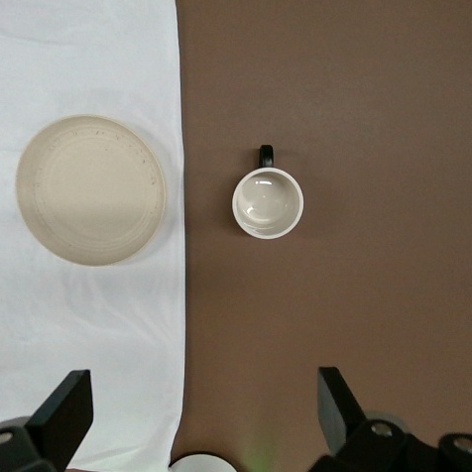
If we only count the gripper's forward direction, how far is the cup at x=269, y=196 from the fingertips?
Close to 17.1 inches.
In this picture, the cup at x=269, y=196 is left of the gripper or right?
Going by the photo, right.
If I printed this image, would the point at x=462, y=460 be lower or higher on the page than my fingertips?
In the image, the point at x=462, y=460 appears lower than the fingertips.
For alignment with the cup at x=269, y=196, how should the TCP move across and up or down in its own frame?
Go 2.9 inches to the right and 2.7 inches up.
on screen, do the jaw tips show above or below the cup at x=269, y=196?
The jaw tips appear below the cup at x=269, y=196 in the picture.
